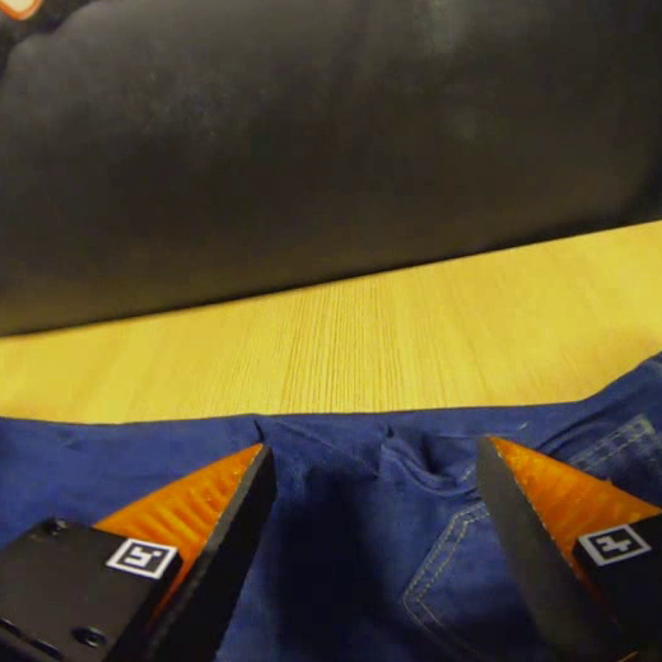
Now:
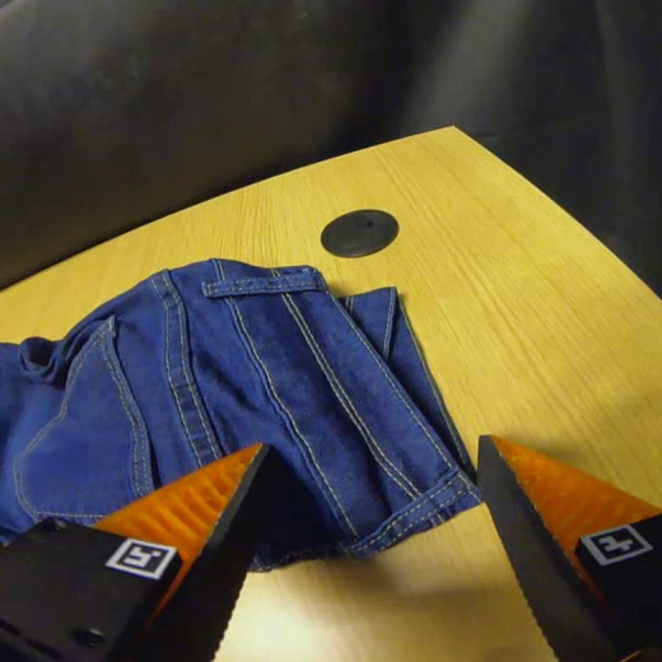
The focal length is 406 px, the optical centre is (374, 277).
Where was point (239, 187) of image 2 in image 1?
[538, 241]
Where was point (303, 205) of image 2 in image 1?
[637, 276]
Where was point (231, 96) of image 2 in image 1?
[568, 142]
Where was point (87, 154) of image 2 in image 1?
[392, 166]
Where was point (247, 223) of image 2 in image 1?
[584, 286]
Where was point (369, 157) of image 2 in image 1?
out of view
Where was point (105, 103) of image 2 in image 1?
[437, 109]
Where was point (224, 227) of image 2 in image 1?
[555, 286]
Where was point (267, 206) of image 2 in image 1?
[596, 271]
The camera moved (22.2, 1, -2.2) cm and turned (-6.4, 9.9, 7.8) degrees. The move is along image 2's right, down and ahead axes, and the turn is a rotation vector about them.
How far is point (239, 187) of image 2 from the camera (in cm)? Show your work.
In image 1: (538, 241)
Lens distortion: too large to triangulate
Depth ≈ 39.6 cm
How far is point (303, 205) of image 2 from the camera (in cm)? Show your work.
In image 1: (637, 276)
Lens distortion: too large to triangulate
Depth ≈ 33.0 cm
